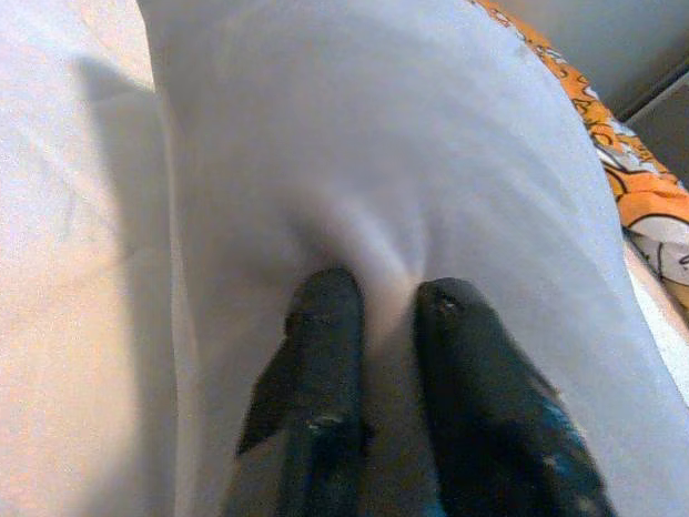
What's the length of the vector from the point at column 130, row 221 to the point at column 281, row 99? I need it in cm. Reply in plain English. Best guess: 11.8 cm.
Tell me how far into the scene the point at column 281, row 99 sits, measured from the camera. I need it in cm. Reply in plain English. Close to 12.7 cm.
What's the z-distance of the point at column 130, row 221 from the camera? I need it in cm. Reply in plain English. I'd say 20.9 cm.
How distant is the point at column 522, row 214 from the point at column 274, row 273? I need it in cm. Reply in plain English. 6.6 cm
how far is it the point at column 667, row 235 to the point at column 350, row 170
I need it in cm. Reply in plain English. Around 83.5 cm, point to point.
Estimate the distance between the camera and the point at column 350, row 170. I need it in cm. Reply in plain English. The point at column 350, row 170 sits about 11.1 cm away.
